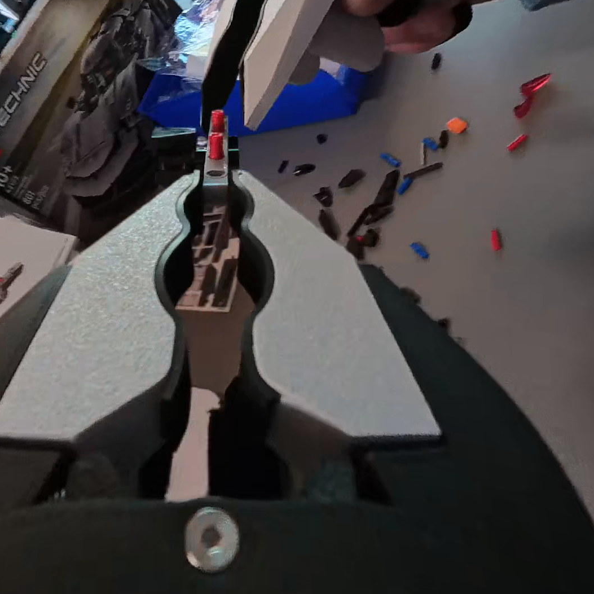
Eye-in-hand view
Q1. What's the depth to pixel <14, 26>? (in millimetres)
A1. 3447 mm

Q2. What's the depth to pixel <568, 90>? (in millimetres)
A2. 367 mm

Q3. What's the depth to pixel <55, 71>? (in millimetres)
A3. 489 mm

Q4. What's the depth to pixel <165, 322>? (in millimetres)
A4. 79 mm

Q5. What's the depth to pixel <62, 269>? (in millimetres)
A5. 87 mm

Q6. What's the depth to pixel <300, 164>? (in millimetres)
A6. 496 mm

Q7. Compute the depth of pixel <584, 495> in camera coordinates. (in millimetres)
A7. 285 mm

